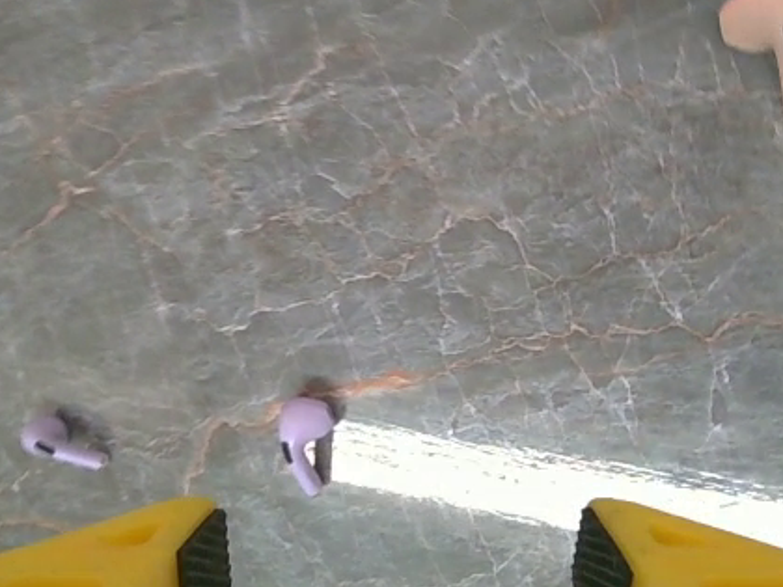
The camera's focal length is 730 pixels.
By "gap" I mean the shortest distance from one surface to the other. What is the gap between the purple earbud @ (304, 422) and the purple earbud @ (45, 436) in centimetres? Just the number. 8.1
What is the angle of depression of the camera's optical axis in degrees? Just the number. 65
